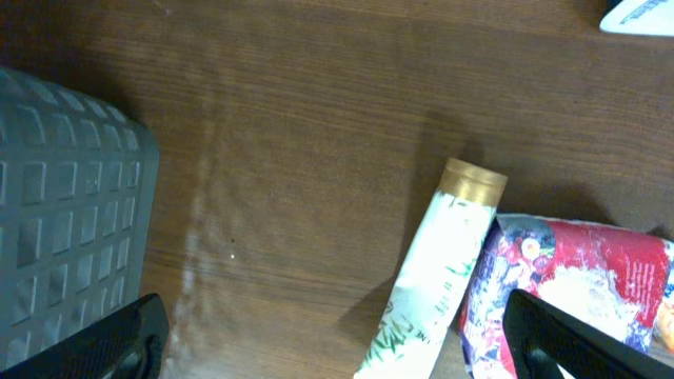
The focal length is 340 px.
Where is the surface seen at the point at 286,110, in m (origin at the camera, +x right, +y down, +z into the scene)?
(-0.047, -0.074, 0.315)

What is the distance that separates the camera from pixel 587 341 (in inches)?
2.69

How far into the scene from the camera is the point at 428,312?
28.0cm

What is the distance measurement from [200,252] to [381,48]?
25.8 cm

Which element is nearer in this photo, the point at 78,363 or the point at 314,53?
the point at 78,363

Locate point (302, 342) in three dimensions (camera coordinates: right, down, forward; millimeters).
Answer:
(-35, 149, 334)

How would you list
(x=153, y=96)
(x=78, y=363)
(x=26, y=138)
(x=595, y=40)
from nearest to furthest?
(x=78, y=363)
(x=26, y=138)
(x=595, y=40)
(x=153, y=96)

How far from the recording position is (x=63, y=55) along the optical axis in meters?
0.335

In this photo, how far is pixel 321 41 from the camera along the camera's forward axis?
30.5cm

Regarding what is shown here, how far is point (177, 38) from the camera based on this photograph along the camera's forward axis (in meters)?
0.321

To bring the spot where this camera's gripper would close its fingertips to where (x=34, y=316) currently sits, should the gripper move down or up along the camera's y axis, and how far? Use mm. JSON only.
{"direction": "down", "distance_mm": 44}

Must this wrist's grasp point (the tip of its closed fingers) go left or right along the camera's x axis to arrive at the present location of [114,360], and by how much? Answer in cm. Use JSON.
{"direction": "left", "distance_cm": 4.7}

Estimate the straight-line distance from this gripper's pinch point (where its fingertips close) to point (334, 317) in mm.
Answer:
248

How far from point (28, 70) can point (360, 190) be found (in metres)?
0.354

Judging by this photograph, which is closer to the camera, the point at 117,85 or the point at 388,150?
the point at 388,150

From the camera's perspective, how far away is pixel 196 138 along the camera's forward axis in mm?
327

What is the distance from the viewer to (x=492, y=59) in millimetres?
289

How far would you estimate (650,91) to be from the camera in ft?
0.908

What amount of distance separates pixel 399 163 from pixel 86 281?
0.263 meters

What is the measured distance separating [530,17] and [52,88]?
0.363 m

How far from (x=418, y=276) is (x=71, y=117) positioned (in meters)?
0.278

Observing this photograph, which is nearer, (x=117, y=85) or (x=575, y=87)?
(x=575, y=87)

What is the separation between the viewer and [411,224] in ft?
1.018

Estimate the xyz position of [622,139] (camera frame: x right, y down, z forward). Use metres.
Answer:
(0.238, -0.042, 0.282)

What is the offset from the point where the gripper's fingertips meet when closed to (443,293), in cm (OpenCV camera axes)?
(8.5, 4.8, 17.6)

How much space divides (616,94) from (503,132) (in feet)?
0.307

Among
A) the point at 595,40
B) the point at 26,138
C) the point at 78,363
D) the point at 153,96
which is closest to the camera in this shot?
the point at 78,363
